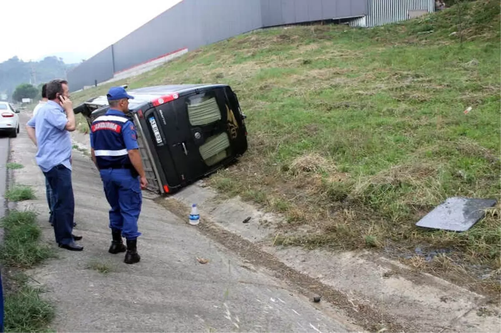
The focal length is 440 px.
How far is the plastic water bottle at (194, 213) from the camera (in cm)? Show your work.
Edges: (194, 203), (194, 225)
Actual span ≈ 32.3 cm
Span in pixels = 225 − 203 = 22 px
Distance = focal length × actual span ÷ span in pixels = 440 × 32.3 ÷ 22 = 646.0 cm
